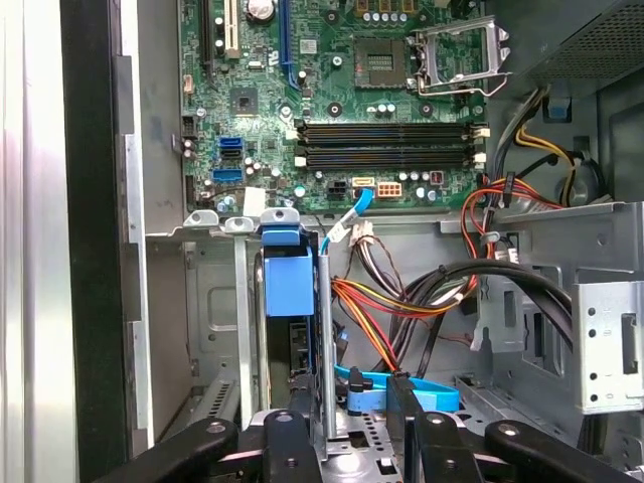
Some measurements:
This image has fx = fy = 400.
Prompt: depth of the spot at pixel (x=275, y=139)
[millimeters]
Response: Depth: 322 millimeters.

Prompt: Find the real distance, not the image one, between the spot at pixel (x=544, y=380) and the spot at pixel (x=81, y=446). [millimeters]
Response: I'd say 274 millimeters.

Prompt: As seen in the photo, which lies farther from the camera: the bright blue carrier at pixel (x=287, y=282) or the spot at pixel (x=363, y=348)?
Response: It's the spot at pixel (x=363, y=348).

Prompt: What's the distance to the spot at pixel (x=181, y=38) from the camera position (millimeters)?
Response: Estimated at 320 millimeters.

